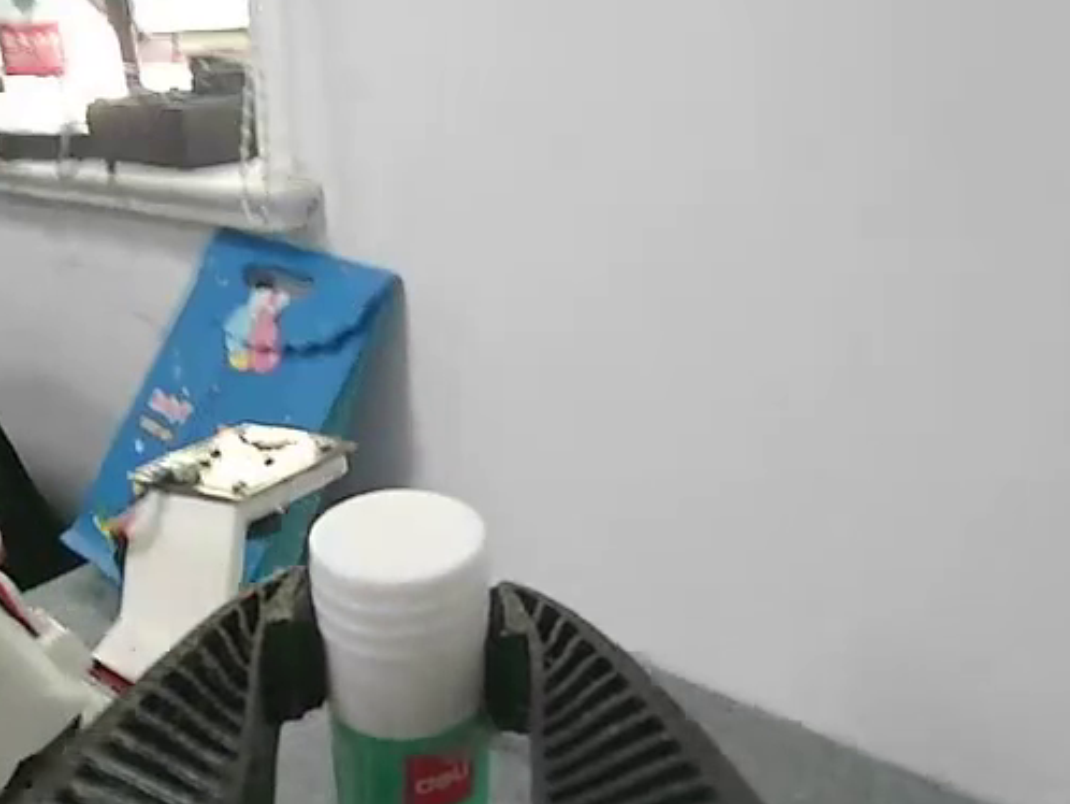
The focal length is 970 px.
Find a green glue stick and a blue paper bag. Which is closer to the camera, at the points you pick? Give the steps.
Green glue stick: at (396, 626), depth ≈ 11.1 cm
Blue paper bag: at (241, 379), depth ≈ 69.7 cm
Comparison: 11.1 < 69.7
Answer: green glue stick
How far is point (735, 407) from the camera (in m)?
0.53
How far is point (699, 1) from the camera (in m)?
0.48
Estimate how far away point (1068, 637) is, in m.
0.45
